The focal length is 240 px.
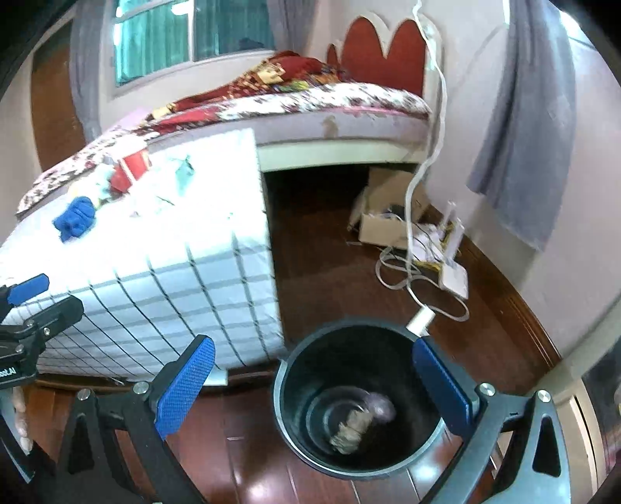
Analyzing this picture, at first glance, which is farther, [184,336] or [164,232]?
[184,336]

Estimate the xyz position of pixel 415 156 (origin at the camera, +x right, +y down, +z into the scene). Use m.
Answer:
(0.431, -0.468, 0.859)

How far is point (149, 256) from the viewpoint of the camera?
0.191 m

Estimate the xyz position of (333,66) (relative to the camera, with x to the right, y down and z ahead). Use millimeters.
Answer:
(133, -1335, 1157)

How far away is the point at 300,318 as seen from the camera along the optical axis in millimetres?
641

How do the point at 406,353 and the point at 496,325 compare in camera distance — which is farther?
the point at 496,325

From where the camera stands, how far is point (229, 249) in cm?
21.3

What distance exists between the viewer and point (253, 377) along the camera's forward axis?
44.3 cm

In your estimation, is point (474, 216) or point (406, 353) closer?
point (406, 353)

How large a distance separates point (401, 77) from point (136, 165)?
111.8 cm

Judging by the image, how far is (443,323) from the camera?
24.14 inches

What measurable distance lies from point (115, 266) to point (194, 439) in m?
0.441

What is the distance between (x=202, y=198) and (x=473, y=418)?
287mm

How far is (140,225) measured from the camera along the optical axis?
0.213 metres

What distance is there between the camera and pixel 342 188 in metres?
1.184

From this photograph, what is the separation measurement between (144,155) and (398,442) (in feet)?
1.998

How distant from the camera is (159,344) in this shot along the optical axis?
0.278 meters

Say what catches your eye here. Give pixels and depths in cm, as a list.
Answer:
- cardboard box (384,229): 81.8 cm
- crumpled grey wad (355,428): 39.4 cm
- router (454,279): 68.6 cm
- black bin (361,403): 45.5 cm
